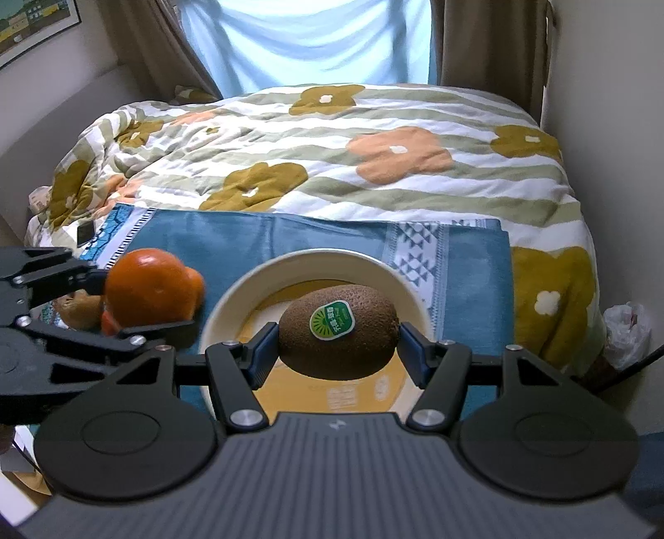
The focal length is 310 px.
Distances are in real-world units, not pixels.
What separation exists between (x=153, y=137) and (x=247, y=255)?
1095 millimetres

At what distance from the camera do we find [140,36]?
1153 millimetres

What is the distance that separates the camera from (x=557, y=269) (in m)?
0.459

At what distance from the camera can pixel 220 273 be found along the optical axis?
352 millimetres

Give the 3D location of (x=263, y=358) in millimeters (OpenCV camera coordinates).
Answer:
(-26, 38, 107)

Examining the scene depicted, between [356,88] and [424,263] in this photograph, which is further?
[356,88]

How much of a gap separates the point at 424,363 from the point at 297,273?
0.227 m

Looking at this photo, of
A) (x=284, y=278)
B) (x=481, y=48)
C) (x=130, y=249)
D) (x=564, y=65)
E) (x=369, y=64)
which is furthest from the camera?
(x=369, y=64)

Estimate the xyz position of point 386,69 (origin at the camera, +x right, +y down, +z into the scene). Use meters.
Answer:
(0.249, -0.910, 1.314)

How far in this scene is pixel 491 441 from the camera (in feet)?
0.149

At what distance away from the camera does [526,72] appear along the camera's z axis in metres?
0.959

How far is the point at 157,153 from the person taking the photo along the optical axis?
1.035 meters

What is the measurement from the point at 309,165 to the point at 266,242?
479mm

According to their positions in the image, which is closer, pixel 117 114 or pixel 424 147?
pixel 424 147

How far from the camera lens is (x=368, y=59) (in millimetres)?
1290

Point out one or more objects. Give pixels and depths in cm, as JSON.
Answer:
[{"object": "bowl", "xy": [233, 290], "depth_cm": 28.7}, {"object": "kiwi", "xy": [338, 336], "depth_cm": 12.2}]

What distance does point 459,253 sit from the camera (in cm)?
31.6

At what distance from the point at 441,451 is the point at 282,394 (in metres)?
0.225
